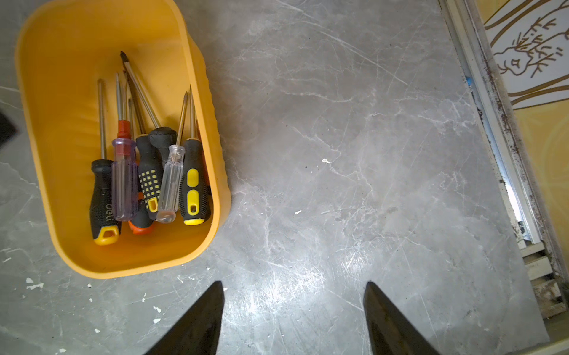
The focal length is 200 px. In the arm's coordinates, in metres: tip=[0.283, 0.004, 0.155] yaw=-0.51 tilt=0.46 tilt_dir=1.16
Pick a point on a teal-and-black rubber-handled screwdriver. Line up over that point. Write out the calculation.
Teal-and-black rubber-handled screwdriver: pixel (163, 135)
Going straight down, the gripper lands at: (294, 221)
Error right in the image ≈ -0.146 m
Error up in the image ≈ 0.093 m
Image right, in the arm's axes = (cos(yaw), sin(yaw)) = (cos(-0.51), sin(-0.51)) = (0.873, -0.488)
Image up, in the arm's axes = (-sin(yaw), cos(yaw)) = (0.488, 0.873)
Move = error right × image right + error up × image up = -0.146 × (0.873, -0.488) + 0.093 × (0.488, 0.873) = (-0.082, 0.152) m
Goal = tip + move = (0.283, 0.004) + (-0.082, 0.152) = (0.201, 0.156) m
Distance to move = √((-0.082)² + 0.152²) = 0.173 m
Lined up already (within 0.02 m)? 0.173 ≥ 0.02, so no
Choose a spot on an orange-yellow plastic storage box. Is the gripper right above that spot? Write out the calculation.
Orange-yellow plastic storage box: pixel (76, 35)
Going straight down, the gripper lands at: (294, 221)
Error right in the image ≈ -0.227 m
Error up in the image ≈ 0.187 m
Image right, in the arm's axes = (cos(yaw), sin(yaw)) = (cos(-0.51), sin(-0.51)) = (0.873, -0.488)
Image up, in the arm's axes = (-sin(yaw), cos(yaw)) = (0.488, 0.873)
Move = error right × image right + error up × image up = -0.227 × (0.873, -0.488) + 0.187 × (0.488, 0.873) = (-0.107, 0.274) m
Goal = tip + move = (0.283, 0.004) + (-0.107, 0.274) = (0.176, 0.278) m
Distance to move = √((-0.107)² + 0.274²) = 0.294 m
Lined up (within 0.02 m)? 0.294 ≥ 0.02, so no
